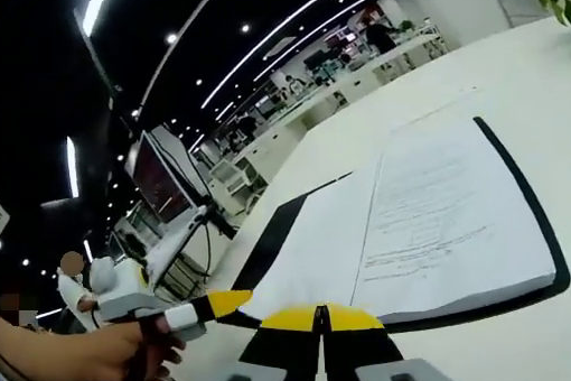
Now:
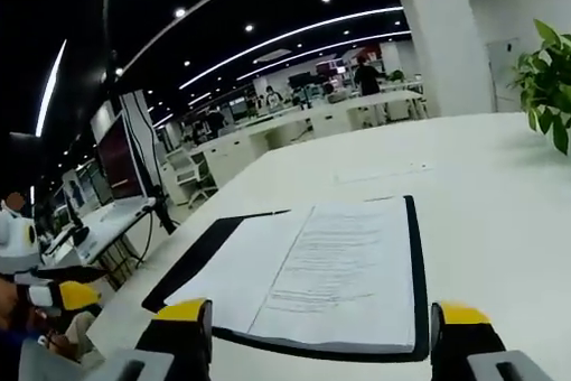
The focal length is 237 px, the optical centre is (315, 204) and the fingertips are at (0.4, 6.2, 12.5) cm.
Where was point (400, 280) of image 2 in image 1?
[511, 199]
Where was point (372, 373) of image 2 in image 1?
[516, 321]
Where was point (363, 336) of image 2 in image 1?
[495, 279]
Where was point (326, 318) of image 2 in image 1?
[442, 272]
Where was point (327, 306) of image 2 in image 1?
[437, 256]
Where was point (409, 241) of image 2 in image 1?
[500, 157]
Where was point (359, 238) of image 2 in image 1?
[444, 171]
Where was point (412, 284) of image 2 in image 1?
[525, 199]
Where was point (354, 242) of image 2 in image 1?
[440, 177]
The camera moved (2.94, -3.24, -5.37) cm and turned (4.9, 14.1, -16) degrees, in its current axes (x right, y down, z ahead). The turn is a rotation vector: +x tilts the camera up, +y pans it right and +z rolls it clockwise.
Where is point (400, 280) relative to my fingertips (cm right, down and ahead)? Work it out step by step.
In image 1: (511, 199)
Lens distortion: too large to triangulate
Depth by eye ≈ 25.5 cm
Right of the camera ≈ 9.9 cm
Down from the camera ≈ 8.9 cm
Offset = (right, down, depth) - fingertips = (9.9, 8.9, 25.5) - (0.4, 6.2, 12.5) = (9.5, 2.7, 13.0) cm
Is that point where the fingertips would close? no
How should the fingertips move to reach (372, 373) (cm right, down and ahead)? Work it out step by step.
In image 1: (516, 321)
Lens distortion: too large to triangulate
Depth by eye ≈ 17.4 cm
Right of the camera ≈ 5.2 cm
Down from the camera ≈ 15.7 cm
Offset = (right, down, depth) - fingertips = (5.2, 15.7, 17.4) - (0.4, 6.2, 12.5) = (4.8, 9.5, 4.9) cm
Is that point where the fingertips would close? no
